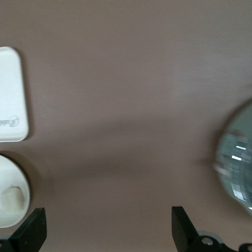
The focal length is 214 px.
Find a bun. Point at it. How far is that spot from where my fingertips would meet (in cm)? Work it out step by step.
Where the fingertips would meet: at (109, 210), depth ≈ 16.4 cm
Bun: at (14, 198), depth ≈ 53.3 cm
Ahead = object depth - fingertip depth = 53.3 - 16.4 = 36.9 cm
Right of the fingertips ≈ -26.2 cm
Down from the fingertips ≈ 10.4 cm
Total distance = √(ahead² + right² + down²) = √(36.9² + (-26.2)² + 10.4²) = 46.4 cm
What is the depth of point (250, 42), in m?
0.399
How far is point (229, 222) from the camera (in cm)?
45.9
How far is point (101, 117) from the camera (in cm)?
47.9
